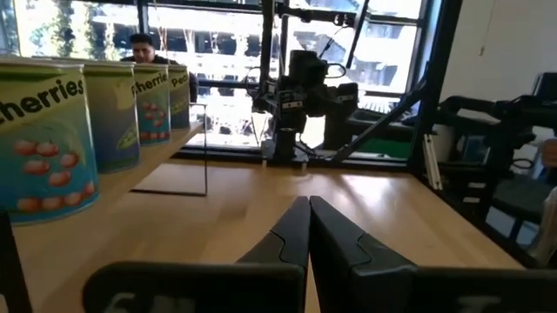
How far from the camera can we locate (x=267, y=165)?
0.76 metres

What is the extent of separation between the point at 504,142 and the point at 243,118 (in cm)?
287.7

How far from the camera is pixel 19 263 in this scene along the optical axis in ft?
0.47

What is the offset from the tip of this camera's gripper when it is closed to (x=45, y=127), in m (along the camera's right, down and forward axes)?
(-0.150, -0.038, 0.056)

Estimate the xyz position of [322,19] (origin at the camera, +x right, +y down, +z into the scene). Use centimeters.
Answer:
(18.4, -62.2, 124.7)

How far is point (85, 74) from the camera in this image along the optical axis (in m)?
0.23

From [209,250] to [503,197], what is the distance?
1212 millimetres

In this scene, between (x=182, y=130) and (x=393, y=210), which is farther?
(x=393, y=210)

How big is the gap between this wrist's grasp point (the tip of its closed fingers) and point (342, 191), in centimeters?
54.2

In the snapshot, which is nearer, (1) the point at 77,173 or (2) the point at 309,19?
(1) the point at 77,173

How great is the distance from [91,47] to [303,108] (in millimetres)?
3424

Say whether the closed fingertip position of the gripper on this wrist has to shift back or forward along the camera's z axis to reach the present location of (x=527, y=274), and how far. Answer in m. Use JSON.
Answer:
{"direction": "back", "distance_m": 0.075}

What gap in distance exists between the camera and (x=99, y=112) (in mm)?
245

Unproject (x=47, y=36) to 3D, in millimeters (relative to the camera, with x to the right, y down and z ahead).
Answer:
(-2492, -1318, 2977)

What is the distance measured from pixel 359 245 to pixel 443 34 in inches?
30.91

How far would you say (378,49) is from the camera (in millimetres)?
3360

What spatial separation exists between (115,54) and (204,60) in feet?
3.16

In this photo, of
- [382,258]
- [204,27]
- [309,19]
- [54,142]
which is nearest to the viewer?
[382,258]

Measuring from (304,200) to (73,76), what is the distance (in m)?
0.17

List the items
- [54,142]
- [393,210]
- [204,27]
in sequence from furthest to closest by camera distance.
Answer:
[204,27], [393,210], [54,142]

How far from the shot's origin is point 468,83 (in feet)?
8.53

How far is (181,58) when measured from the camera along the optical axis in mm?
3223

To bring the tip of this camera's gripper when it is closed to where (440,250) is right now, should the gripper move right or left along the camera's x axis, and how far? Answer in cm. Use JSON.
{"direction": "right", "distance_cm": 24.0}

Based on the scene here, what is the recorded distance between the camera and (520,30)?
2419mm

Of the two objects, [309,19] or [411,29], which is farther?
[411,29]

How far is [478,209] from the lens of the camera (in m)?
0.80

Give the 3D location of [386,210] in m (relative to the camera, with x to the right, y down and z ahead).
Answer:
(0.210, 0.102, 0.558)
